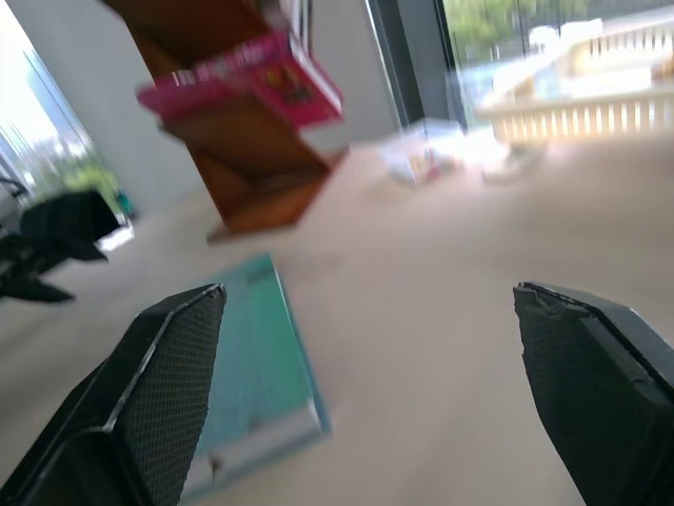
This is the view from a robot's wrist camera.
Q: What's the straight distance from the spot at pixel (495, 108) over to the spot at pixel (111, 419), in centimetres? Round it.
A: 41 centimetres
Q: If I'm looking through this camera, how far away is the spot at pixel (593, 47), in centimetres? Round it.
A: 48 centimetres
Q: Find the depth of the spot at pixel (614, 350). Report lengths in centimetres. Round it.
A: 7 centimetres
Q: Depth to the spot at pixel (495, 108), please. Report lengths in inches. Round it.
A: 15 inches
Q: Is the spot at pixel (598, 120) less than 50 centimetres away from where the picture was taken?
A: yes
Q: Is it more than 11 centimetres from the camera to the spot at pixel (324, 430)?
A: yes
